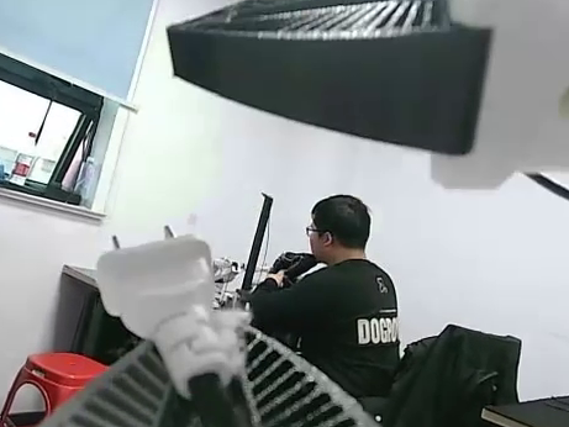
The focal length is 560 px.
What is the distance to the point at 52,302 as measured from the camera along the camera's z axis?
2303 mm

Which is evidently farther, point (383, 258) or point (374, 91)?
point (383, 258)

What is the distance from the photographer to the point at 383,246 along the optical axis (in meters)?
2.942

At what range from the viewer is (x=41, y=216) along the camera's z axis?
2.231 metres

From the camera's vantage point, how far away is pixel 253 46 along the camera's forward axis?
0.333ft

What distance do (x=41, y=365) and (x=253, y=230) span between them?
4.949ft

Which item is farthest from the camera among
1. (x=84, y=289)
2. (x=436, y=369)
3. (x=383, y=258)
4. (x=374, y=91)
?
(x=383, y=258)

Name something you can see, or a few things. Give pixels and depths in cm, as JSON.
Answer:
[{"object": "white two-prong plug", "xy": [167, 289], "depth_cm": 11.2}]

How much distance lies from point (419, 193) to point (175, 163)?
1.237 metres

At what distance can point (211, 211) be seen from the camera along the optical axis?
2926mm

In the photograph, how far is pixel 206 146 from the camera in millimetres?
2861

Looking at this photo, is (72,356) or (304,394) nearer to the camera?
(304,394)

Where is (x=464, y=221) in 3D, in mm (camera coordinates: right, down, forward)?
(845, 38, 2692)

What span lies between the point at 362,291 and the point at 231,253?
139.5 cm

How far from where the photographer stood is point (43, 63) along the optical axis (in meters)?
2.163

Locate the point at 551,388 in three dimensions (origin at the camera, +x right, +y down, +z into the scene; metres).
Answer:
(1.055, 0.694, 2.298)

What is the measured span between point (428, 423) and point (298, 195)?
76.14 inches

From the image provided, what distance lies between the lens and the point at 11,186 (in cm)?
222.3
